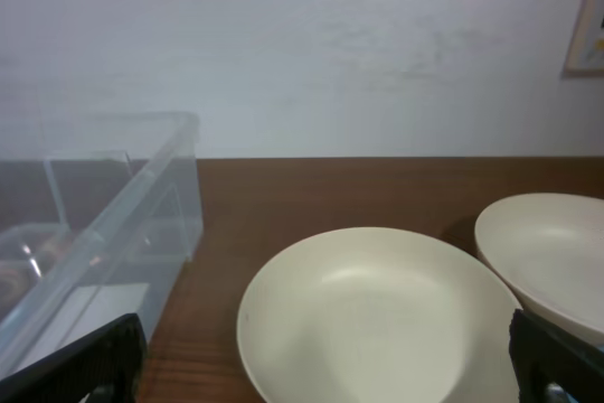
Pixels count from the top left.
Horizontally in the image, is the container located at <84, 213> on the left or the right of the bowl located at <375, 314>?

Left

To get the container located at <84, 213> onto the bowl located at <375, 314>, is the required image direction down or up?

Down

